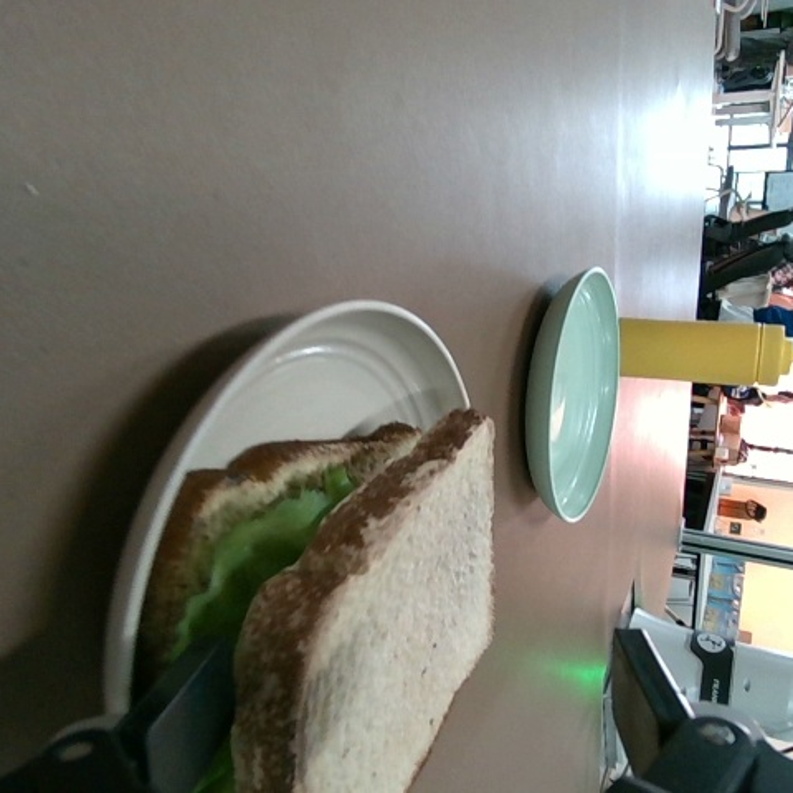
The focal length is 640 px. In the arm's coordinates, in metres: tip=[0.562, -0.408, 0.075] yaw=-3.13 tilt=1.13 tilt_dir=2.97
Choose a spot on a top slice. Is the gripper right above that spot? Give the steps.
Top slice: pixel (380, 613)
Where the gripper would land: (377, 631)
Error right in the picture ~ 0.002 m
Error up in the picture ~ 0.003 m
Picture right, in the arm's axes = (cos(yaw), sin(yaw)) = (cos(-3.13), sin(-3.13)) = (-1.000, -0.012)
Picture up, in the arm's axes = (-sin(yaw), cos(yaw)) = (0.012, -1.000)
Move = error right * picture right + error up * picture up = 0.002 * (-1.000, -0.012) + 0.003 * (0.012, -1.000) = (-0.002, -0.003) m
Goal = tip + move = (0.562, -0.408) + (-0.002, -0.003) = (0.560, -0.411) m
Distance to move = sqrt((-0.002)**2 + (-0.003)**2) = 0.004 m
Lined up (within 0.02 m)? 0.004 < 0.02, so yes
